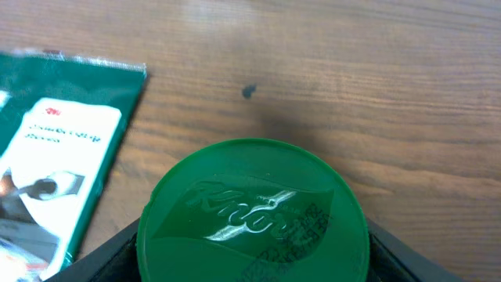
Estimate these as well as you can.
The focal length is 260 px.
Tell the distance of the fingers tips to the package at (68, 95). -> About 18.4 centimetres
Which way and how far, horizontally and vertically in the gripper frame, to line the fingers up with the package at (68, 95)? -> 13.9 centimetres left / 2.2 centimetres up
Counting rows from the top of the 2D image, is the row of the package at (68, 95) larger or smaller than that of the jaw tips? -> Smaller
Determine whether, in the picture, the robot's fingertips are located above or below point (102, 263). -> Above
